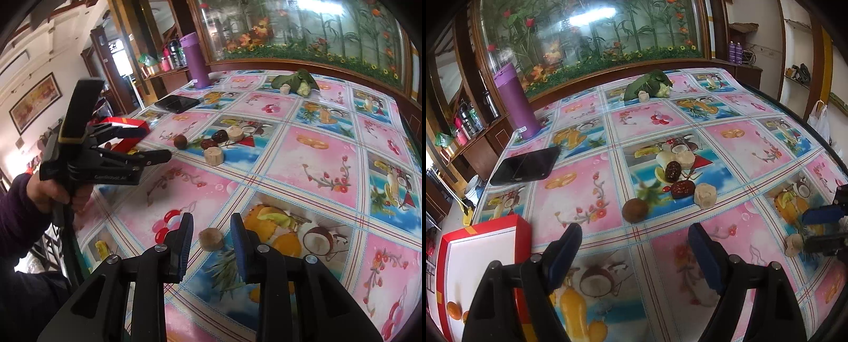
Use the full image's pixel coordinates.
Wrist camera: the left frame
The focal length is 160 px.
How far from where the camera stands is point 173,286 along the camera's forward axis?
0.396 feet

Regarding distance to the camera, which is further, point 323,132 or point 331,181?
point 323,132

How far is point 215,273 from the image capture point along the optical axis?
125 mm

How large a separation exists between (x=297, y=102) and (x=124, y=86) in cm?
398.3

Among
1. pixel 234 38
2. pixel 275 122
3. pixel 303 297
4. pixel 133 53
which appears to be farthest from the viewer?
pixel 133 53

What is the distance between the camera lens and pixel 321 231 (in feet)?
0.409

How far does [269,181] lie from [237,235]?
0.110 m

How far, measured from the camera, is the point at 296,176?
0.585 feet

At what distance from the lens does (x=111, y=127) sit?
0.215 m

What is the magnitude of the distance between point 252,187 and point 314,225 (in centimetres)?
8.4

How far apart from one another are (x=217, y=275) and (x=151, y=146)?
0.878 ft

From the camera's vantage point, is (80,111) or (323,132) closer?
(80,111)

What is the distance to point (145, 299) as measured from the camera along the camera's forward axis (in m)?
0.044

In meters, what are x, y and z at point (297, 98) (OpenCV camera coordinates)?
(0.219, -0.191, 0.327)

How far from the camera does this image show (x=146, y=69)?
5.476ft

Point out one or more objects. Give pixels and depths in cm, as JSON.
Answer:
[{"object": "patterned tablecloth", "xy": [303, 163], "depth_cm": 18.8}, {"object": "pale round fruit slice", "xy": [211, 239], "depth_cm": 13.9}]

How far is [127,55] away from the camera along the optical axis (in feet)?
5.506

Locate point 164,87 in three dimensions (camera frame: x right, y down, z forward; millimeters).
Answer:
(-652, -1272, 2032)
